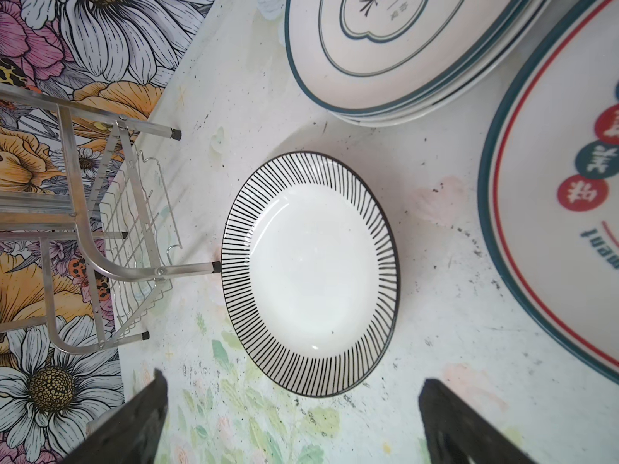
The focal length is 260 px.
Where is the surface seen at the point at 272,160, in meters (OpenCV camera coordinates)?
(-0.036, -0.062, 0.247)

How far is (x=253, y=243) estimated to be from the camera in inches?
11.61

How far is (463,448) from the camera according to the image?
0.07 m

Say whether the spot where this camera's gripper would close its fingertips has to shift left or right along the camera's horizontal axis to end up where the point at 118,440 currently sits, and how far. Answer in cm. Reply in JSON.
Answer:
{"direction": "left", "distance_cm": 4.2}

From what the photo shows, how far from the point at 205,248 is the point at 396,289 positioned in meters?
0.30

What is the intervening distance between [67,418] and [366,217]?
0.85 m

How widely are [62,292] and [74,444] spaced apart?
35.2cm

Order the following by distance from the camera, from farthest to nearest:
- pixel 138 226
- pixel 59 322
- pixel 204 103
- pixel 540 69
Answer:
pixel 59 322 > pixel 138 226 > pixel 204 103 > pixel 540 69

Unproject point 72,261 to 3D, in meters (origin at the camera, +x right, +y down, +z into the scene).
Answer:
(-0.672, 0.077, 0.693)

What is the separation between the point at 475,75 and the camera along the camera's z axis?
6.60 inches

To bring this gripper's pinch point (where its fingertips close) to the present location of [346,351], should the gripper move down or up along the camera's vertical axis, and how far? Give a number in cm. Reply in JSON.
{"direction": "down", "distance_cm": 4.2}

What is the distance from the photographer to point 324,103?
0.21m

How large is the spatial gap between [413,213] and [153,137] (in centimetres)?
50.9

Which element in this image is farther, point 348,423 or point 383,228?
point 348,423

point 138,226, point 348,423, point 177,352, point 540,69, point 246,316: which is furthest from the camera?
point 138,226

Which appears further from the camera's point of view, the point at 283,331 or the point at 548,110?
the point at 283,331

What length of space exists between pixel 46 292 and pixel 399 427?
0.61m

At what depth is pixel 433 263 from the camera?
20.0cm

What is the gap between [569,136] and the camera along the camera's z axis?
0.15 m

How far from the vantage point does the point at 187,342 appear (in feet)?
1.39

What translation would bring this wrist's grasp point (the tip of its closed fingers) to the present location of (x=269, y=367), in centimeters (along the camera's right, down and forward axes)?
(-3.4, 7.2, 16.3)

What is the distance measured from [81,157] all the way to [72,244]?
0.877 feet

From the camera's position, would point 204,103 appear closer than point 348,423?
No

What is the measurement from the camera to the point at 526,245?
0.504 feet

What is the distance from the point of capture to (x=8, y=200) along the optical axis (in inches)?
24.32

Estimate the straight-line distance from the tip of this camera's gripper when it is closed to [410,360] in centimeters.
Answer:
15.2

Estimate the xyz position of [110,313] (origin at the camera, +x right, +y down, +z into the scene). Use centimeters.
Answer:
(-58.1, 22.2, 71.2)
